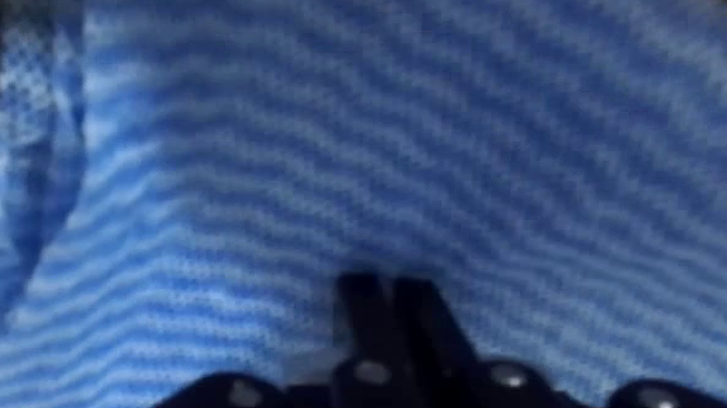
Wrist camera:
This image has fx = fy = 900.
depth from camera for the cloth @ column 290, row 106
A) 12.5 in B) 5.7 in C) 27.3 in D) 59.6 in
B)
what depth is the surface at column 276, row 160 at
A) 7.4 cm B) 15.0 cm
B)
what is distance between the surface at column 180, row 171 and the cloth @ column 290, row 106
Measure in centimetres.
2.1 cm
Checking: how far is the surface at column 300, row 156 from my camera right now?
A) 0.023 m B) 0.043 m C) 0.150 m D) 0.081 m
C)
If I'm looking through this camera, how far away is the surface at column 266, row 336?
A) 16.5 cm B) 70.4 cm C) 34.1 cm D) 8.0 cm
A)
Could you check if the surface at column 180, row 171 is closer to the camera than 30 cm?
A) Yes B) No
A)
